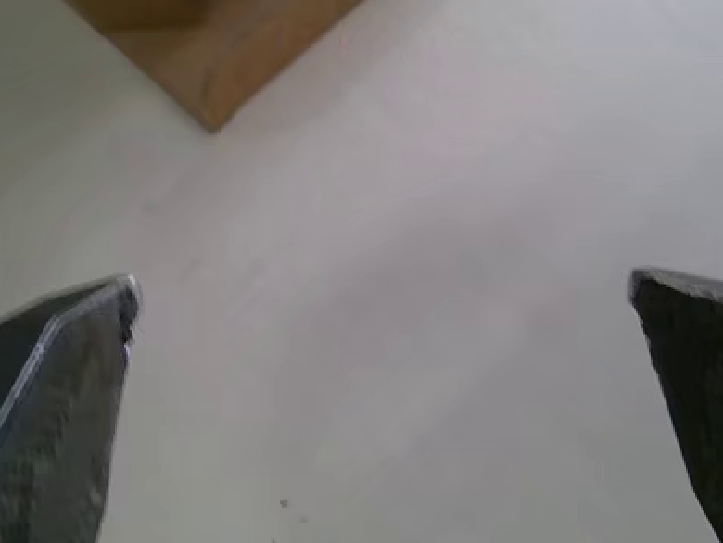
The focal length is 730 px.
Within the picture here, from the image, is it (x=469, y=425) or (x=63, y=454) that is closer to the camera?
(x=63, y=454)

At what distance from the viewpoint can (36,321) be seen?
0.076 meters

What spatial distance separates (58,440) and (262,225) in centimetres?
11.2

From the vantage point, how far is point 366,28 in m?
0.201

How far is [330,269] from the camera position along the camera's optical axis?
16.8 cm

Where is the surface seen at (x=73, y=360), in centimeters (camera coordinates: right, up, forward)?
(-3.2, -1.0, 7.8)

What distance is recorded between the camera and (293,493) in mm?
146

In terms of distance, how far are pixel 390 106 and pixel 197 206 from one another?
0.057m

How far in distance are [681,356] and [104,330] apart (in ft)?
0.234

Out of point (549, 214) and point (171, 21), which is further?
point (171, 21)

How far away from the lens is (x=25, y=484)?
6.5 cm

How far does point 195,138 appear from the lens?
20.3 cm

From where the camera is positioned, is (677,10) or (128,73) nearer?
(677,10)

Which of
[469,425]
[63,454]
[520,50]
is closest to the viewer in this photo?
[63,454]

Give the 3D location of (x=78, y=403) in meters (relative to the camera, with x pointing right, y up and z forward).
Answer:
(-0.031, -0.014, 0.079)

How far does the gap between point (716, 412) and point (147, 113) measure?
7.01 inches

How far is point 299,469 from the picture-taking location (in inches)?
5.83

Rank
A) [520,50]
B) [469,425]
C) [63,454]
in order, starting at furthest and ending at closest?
[520,50] > [469,425] > [63,454]

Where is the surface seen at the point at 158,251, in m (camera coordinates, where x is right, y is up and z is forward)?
(-0.053, 0.005, 0.188)

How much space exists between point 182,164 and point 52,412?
0.137m

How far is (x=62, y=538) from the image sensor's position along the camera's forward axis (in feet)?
0.234

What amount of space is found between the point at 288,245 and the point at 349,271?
19 millimetres

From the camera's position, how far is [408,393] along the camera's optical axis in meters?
0.148
